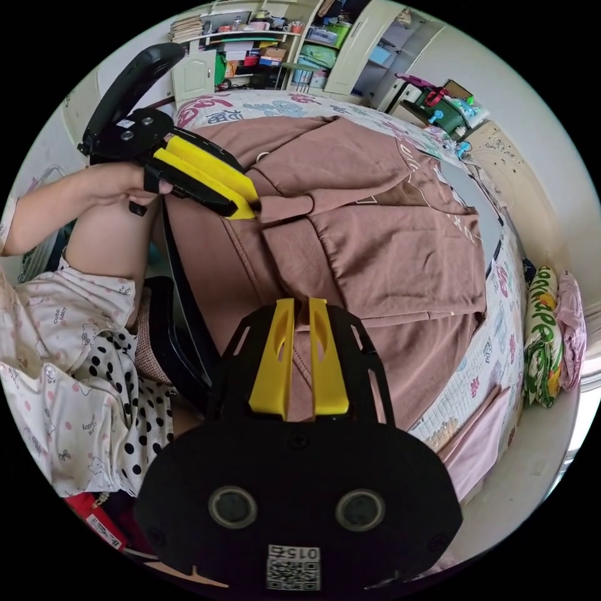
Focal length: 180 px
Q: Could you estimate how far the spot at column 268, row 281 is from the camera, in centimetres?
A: 25.0 centimetres
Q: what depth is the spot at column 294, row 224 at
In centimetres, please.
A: 27.4 centimetres
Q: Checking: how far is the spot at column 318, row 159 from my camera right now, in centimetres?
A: 33.5 centimetres
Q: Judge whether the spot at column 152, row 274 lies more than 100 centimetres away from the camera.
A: no
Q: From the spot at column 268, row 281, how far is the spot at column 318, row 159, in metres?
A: 0.334 metres
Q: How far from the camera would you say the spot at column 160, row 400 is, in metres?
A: 0.315 metres
